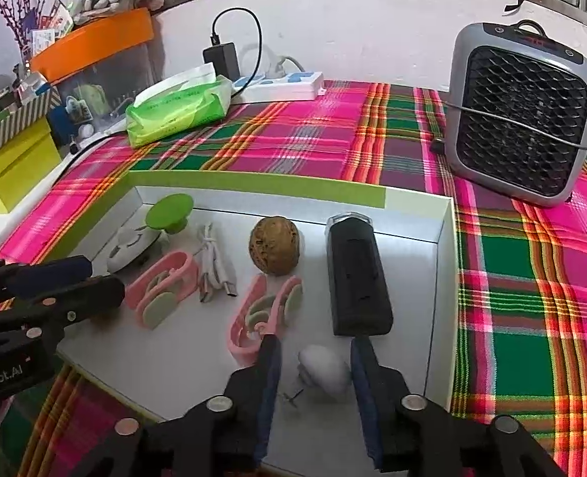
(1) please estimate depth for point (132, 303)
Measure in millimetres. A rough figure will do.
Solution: 158 mm
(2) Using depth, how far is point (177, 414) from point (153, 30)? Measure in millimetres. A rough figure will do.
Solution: 703 mm
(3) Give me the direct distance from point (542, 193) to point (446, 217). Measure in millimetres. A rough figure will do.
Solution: 110 mm
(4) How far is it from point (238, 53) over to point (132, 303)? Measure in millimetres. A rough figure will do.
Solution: 518 mm
